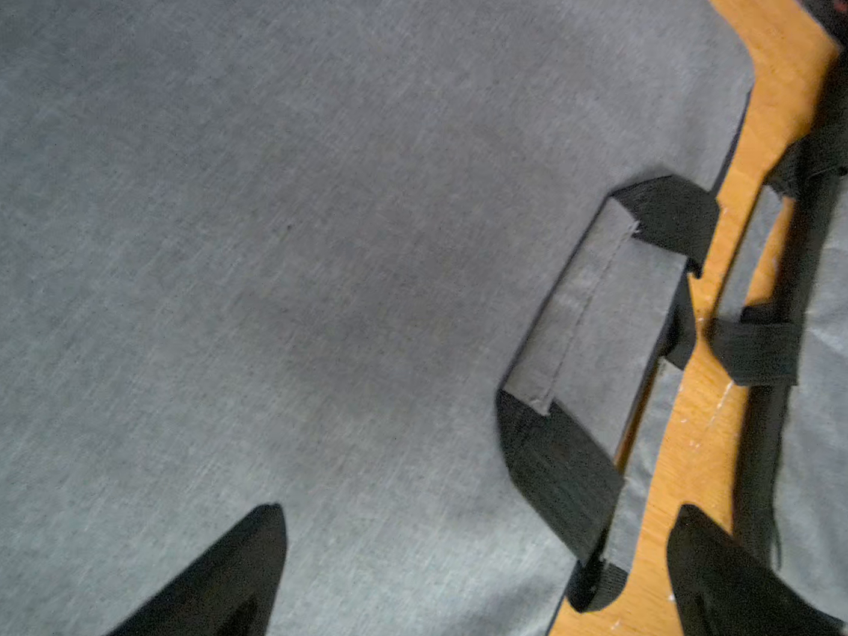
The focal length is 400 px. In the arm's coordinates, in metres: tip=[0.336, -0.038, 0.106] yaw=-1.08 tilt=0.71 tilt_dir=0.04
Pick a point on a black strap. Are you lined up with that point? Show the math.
Black strap: at (672, 208)
Going straight down, the gripper lands at: (404, 463)
Gap right in the picture ≈ 0.122 m
Gap up in the picture ≈ 0.101 m
Picture right, in the arm's axes = (cos(yaw), sin(yaw)) = (cos(-1.08), sin(-1.08)) = (0.471, -0.882)
Picture up, in the arm's axes = (-sin(yaw), cos(yaw)) = (0.882, 0.471)
Move = gap right × picture right + gap up × picture up = 0.122 × (0.471, -0.882) + 0.101 × (0.882, 0.471) = (0.147, -0.060) m
Goal = tip + move = (0.336, -0.038) + (0.147, -0.060) = (0.483, -0.098) m
Distance to move = √(0.147² + (-0.060)²) = 0.159 m
Lined up (within 0.02 m)? 0.159 ≥ 0.02, so no
